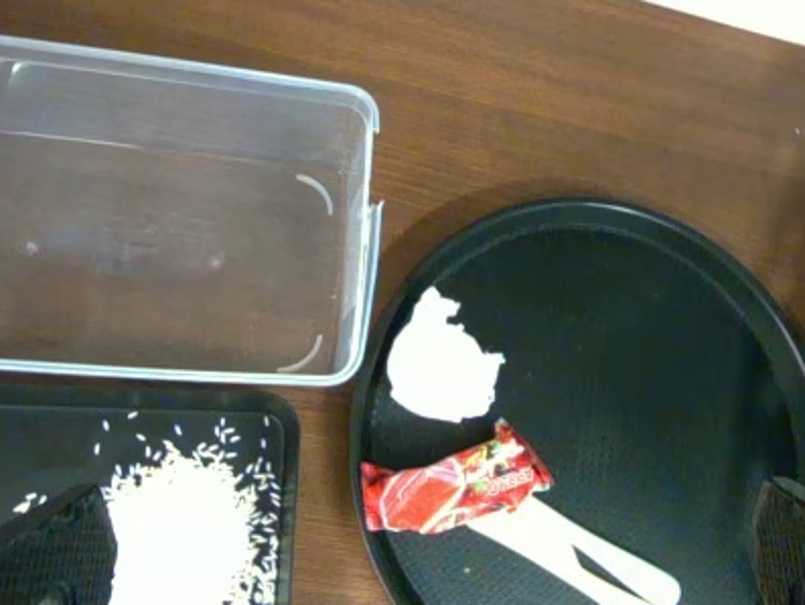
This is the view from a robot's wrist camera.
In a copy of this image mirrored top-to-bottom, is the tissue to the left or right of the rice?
right

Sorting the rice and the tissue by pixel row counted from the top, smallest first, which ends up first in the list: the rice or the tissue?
the tissue

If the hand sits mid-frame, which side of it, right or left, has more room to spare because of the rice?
right

